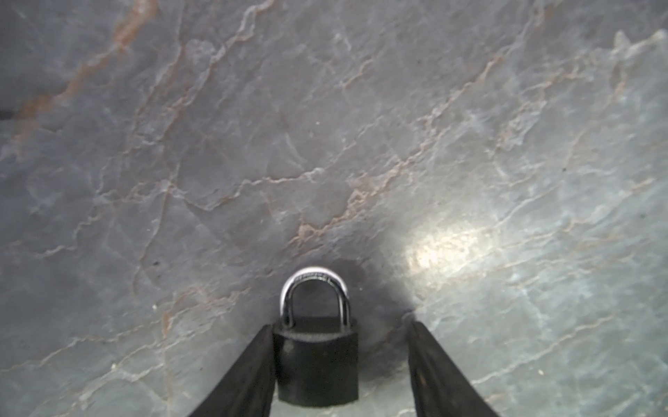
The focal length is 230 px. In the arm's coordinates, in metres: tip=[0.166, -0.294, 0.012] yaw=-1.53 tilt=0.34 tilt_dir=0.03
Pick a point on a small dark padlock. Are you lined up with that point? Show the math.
Small dark padlock: pixel (314, 342)
Where the gripper would land: (336, 341)
Offset right in the image ≈ -0.008 m
Offset up in the image ≈ 0.007 m
Image right, in the arm's axes = (cos(yaw), sin(yaw)) = (cos(-1.53), sin(-1.53)) = (0.041, -0.999)
Image up, in the arm's axes = (-sin(yaw), cos(yaw)) = (0.999, 0.041)
Move = offset right × image right + offset up × image up = -0.008 × (0.041, -0.999) + 0.007 × (0.999, 0.041) = (0.007, 0.008) m
New position = tip + move = (0.166, -0.294) + (0.007, 0.008) = (0.173, -0.286) m
Length of the move = √(0.007² + 0.008²) = 0.011 m
Lined up (within 0.02 m)? 0.011 < 0.02, so yes
